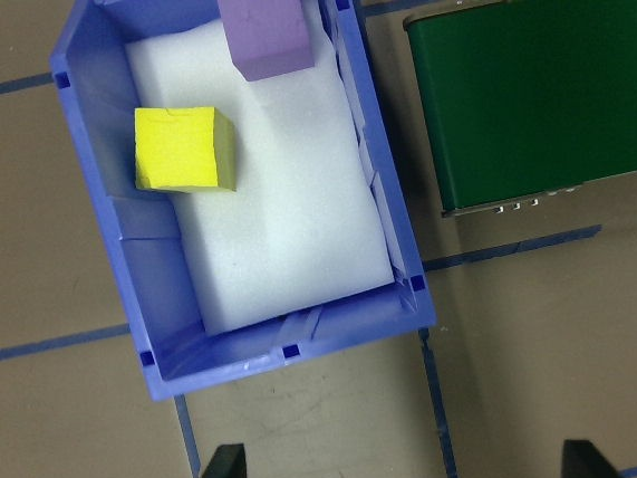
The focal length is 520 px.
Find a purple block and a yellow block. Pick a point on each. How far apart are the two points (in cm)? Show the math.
Purple block: pixel (266, 39), depth ~ 38.0 cm
Yellow block: pixel (184, 150), depth ~ 38.1 cm
Difference in the image plane ~ 10.1 cm
Depth difference = 38.1 - 38.0 = 0.1 cm
Distance = sqrt(difference in the image plane**2 + depth difference**2) = sqrt(10.1**2 + 0.1**2) = 10.1 cm
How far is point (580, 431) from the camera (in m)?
0.50
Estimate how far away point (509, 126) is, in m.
0.40
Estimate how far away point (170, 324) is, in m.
0.39
